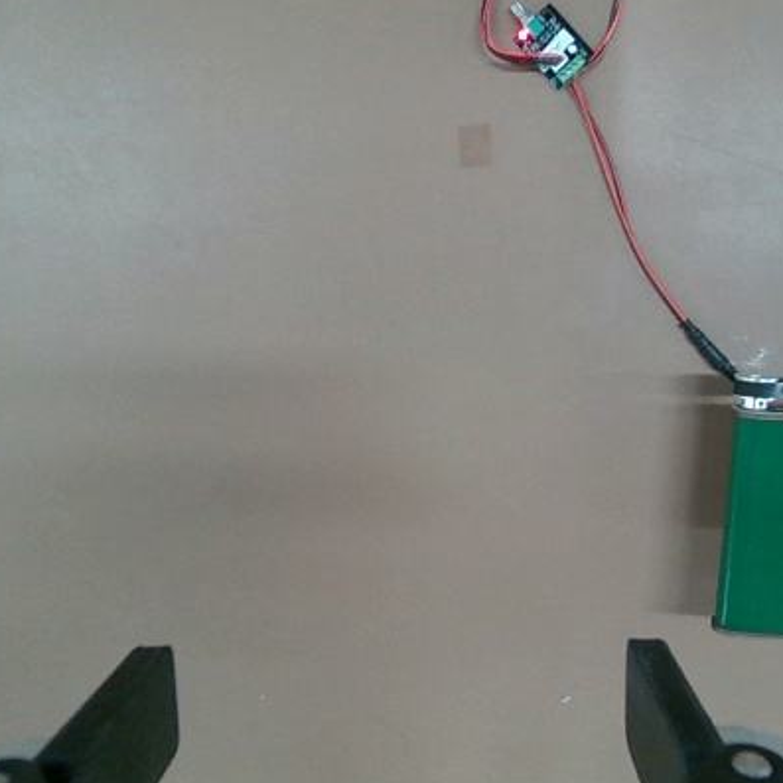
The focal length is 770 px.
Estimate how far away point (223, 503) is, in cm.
60.7
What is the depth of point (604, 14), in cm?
53.3
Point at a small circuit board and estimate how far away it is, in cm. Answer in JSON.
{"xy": [547, 32], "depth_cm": 53.0}
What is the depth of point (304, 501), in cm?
60.2
